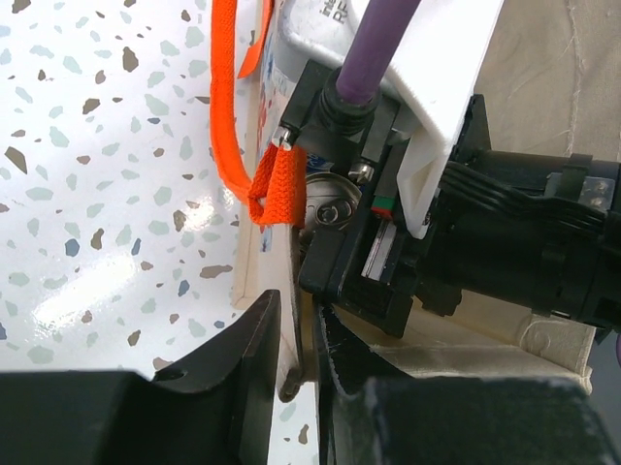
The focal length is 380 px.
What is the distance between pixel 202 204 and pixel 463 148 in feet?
0.946

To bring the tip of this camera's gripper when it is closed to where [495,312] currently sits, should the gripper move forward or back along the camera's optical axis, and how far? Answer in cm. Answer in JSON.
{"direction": "forward", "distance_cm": 6.4}

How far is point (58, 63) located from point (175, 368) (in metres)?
0.394

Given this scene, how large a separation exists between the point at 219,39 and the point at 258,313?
0.219 m

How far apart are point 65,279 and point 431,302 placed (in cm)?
32.6

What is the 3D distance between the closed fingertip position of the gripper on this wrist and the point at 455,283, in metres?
0.063

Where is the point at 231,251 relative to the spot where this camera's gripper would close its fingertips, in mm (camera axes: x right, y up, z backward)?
(-77, 9, -228)

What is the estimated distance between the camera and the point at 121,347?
13.55 inches

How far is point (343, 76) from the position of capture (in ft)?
0.281

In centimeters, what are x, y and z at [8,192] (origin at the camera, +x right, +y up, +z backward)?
(-27.2, 3.8, -33.0)

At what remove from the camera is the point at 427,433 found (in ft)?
0.100

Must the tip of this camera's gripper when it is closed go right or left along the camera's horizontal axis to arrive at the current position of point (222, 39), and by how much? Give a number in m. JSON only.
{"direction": "left", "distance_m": 0.056}

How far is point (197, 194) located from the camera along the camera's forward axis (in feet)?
1.221

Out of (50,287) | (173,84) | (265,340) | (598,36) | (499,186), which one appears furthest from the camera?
(173,84)

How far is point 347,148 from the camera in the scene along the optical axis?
10.5 centimetres

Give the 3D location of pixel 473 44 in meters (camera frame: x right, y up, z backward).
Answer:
(0.039, 0.048, -0.094)

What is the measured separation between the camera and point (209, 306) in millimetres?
367

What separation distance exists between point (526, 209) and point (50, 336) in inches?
14.97

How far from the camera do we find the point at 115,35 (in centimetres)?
36.3

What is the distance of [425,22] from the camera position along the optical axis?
0.297ft

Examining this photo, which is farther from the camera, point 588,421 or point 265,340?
point 265,340

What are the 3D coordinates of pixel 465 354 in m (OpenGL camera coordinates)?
(0.074, -0.059, -0.187)

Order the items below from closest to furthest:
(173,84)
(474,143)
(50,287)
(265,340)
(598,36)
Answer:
(265,340) < (474,143) < (598,36) < (50,287) < (173,84)

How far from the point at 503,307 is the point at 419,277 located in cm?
10.0

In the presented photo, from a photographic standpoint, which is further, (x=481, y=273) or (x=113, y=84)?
(x=113, y=84)

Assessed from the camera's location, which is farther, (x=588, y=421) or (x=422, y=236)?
(x=422, y=236)

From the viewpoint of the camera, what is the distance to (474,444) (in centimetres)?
3.0
